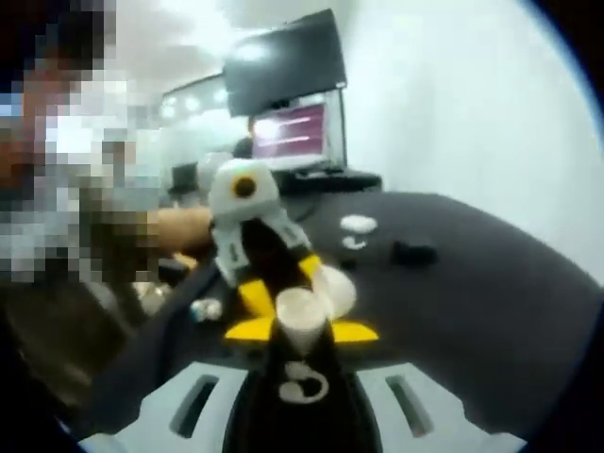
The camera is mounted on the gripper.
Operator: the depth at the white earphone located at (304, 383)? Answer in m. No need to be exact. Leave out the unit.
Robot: 0.09
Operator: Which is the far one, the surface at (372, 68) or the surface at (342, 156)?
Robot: surface at (342, 156)
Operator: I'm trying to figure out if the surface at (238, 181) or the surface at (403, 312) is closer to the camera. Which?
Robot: surface at (403, 312)
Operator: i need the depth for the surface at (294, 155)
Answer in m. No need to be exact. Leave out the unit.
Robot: 0.79
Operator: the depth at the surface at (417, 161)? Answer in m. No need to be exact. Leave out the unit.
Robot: 0.82
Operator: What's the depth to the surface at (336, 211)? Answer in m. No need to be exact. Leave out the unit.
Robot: 0.48
